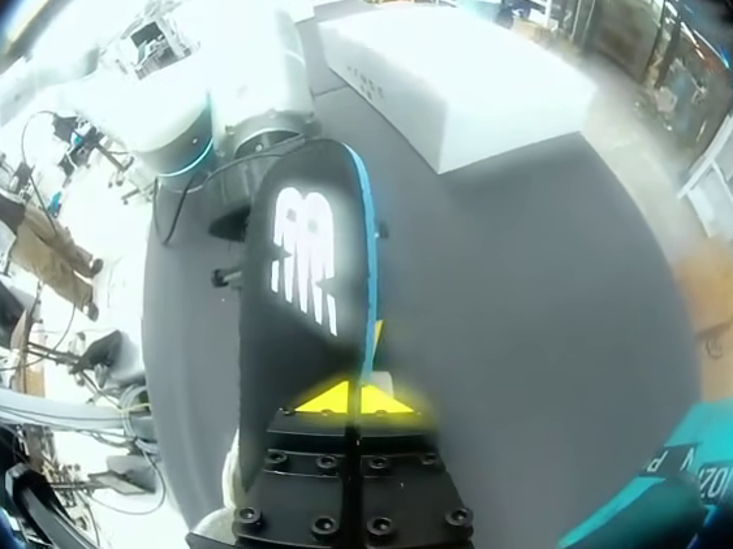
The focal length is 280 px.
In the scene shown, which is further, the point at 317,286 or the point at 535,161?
the point at 535,161

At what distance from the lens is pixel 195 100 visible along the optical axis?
18.8cm

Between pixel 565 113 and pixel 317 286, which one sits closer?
pixel 317 286

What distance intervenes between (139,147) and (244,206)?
19.7cm

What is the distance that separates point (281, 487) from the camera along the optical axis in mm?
55

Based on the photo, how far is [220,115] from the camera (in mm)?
171

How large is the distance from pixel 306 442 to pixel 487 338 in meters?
0.189

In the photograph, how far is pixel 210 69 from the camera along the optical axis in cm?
17.7

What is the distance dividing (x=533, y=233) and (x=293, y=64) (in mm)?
280

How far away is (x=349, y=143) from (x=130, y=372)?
1.088m

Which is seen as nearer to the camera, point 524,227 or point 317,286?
point 317,286

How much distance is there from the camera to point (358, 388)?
4.43 inches

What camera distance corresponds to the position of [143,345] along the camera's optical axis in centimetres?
25.4

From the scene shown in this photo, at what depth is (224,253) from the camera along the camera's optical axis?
0.284 metres

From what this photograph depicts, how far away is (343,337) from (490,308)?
0.533ft

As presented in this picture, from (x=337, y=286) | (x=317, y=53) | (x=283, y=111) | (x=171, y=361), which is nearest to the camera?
(x=337, y=286)

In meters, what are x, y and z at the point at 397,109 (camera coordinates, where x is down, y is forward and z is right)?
(-0.201, 0.291, 0.039)

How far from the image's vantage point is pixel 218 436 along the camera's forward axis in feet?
0.678

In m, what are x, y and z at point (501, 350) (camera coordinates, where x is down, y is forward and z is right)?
(0.065, 0.211, 0.117)

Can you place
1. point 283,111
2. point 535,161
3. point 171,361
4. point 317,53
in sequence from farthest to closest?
point 317,53
point 535,161
point 171,361
point 283,111

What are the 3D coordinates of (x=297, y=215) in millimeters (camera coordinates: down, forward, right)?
(-26, 118, -31)

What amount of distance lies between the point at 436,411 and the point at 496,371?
0.201 feet

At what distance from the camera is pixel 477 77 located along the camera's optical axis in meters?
0.211
